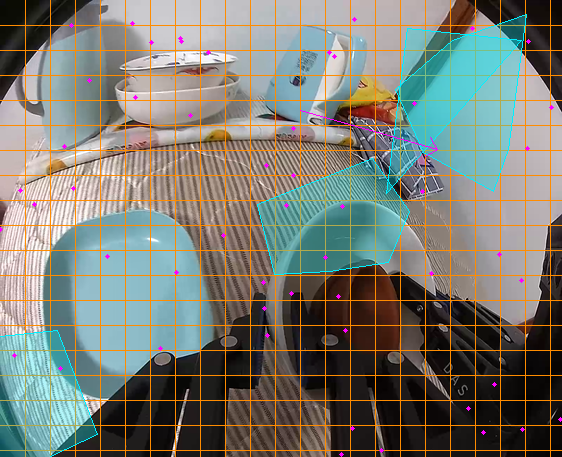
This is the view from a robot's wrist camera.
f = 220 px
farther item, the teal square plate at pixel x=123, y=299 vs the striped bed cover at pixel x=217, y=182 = striped bed cover
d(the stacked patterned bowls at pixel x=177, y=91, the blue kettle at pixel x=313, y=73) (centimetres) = 22.7
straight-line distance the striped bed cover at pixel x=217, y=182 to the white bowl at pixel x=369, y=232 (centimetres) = 18.2
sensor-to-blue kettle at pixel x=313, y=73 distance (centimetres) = 27.6
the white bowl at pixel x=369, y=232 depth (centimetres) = 13.7
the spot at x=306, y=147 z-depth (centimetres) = 33.9
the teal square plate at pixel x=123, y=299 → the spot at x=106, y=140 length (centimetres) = 21.0
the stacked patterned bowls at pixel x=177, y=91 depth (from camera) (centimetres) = 18.0
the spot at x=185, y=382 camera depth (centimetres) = 6.3
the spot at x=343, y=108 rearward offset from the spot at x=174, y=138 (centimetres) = 17.1
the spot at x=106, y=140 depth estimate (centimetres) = 19.1
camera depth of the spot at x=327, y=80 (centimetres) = 27.9
